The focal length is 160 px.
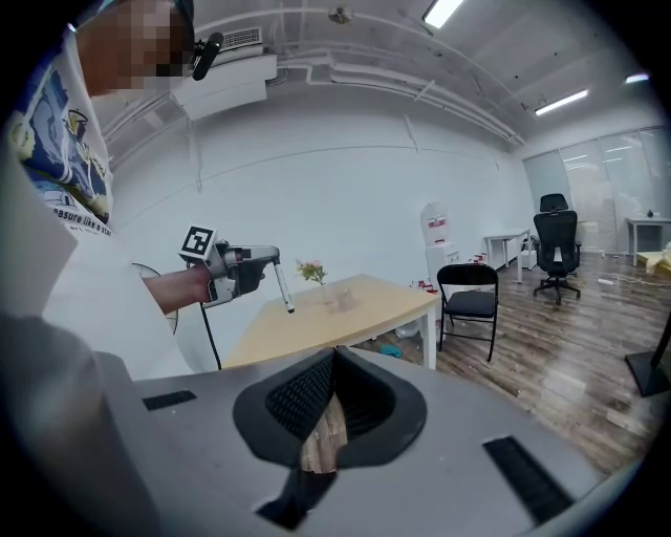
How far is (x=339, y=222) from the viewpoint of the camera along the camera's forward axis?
1.509m

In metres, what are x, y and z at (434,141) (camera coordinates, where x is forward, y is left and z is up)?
(1.671, -1.396, 1.843)

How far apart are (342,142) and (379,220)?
96.3 centimetres

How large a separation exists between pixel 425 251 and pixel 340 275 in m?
1.066

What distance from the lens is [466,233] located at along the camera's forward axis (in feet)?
6.116

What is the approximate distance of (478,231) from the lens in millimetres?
1924

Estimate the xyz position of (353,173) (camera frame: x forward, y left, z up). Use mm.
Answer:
(1498, -180, 1009)

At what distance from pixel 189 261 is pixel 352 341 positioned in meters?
0.557

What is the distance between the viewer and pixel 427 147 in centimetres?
165.2

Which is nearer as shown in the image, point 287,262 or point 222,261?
point 222,261

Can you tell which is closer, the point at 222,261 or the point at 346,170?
the point at 222,261

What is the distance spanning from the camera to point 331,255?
152.1 centimetres

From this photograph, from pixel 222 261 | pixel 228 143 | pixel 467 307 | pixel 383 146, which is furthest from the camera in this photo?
pixel 383 146

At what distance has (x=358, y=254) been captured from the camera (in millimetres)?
1573

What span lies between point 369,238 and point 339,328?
116.0cm

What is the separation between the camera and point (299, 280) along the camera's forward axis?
58.04 inches

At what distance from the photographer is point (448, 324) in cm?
145.4

